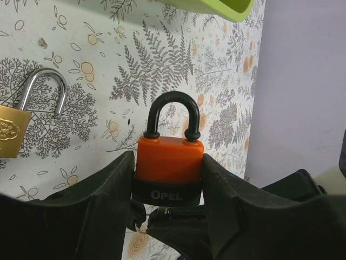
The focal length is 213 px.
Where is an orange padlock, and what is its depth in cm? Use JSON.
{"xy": [169, 168], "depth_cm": 13.0}
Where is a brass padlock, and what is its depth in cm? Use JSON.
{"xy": [11, 134], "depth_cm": 12.9}
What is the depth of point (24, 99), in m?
0.139
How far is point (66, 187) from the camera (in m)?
0.179
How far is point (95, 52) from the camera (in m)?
0.179
